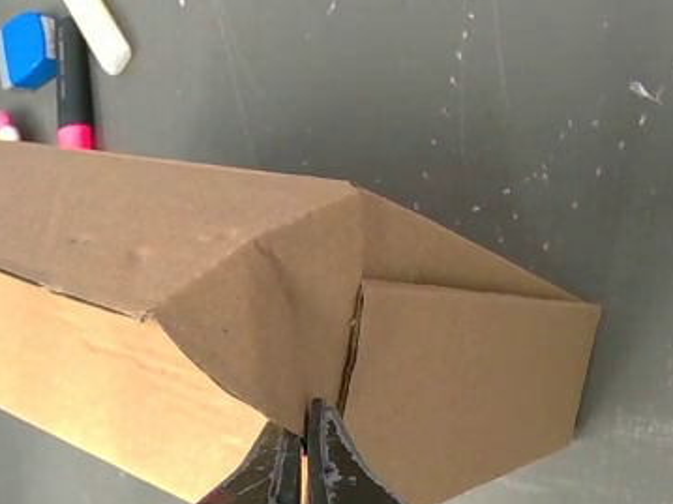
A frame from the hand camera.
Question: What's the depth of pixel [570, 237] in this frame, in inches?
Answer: 12.0 inches

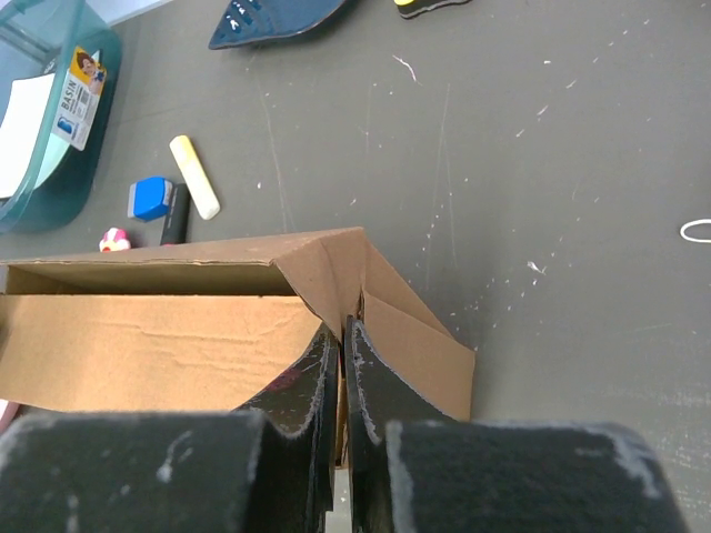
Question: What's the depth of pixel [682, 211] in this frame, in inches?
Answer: 10.7 inches

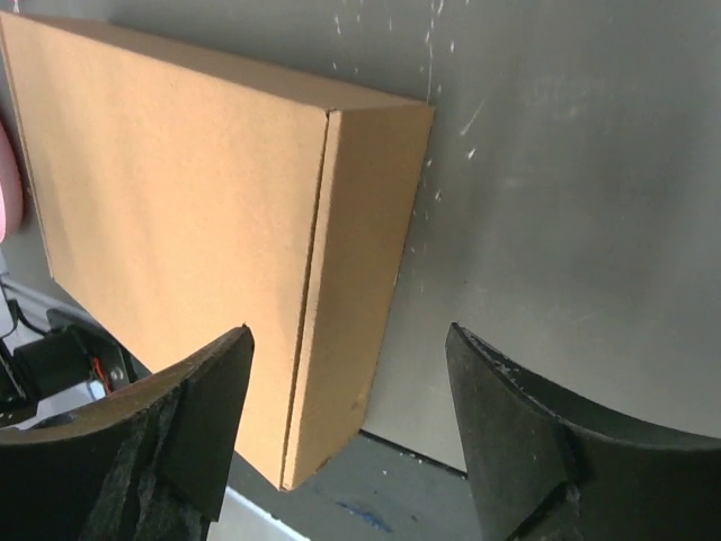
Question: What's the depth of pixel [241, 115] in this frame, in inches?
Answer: 6.0 inches

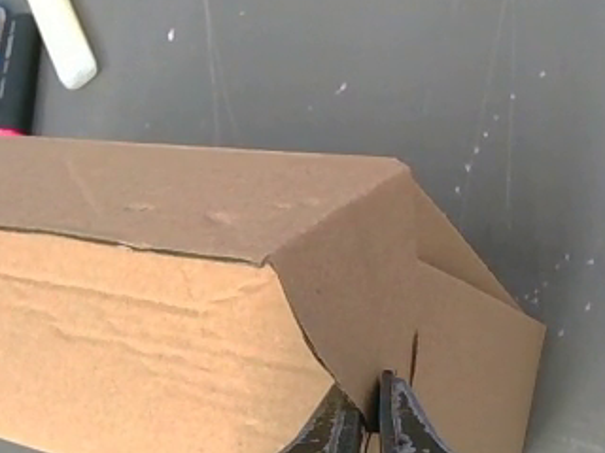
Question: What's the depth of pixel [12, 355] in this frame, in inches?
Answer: 7.5 inches

